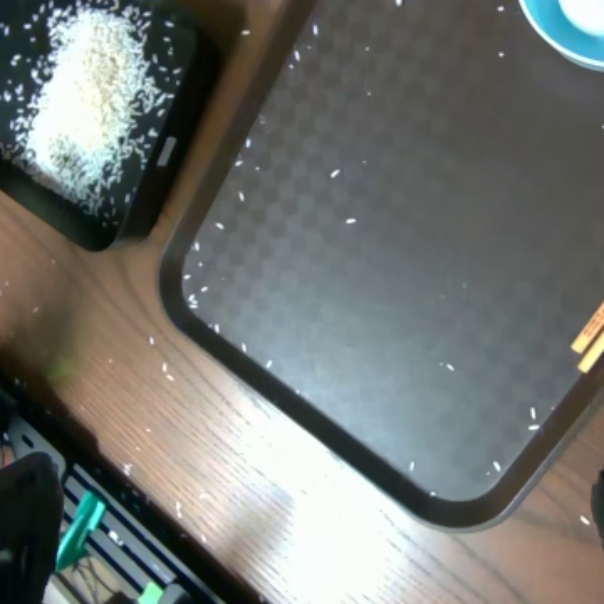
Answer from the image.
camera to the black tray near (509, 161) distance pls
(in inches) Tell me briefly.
Depth: 12.9 in.

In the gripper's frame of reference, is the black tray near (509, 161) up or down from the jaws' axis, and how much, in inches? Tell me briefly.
Move 0.4 in up.

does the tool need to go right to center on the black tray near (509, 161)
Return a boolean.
True

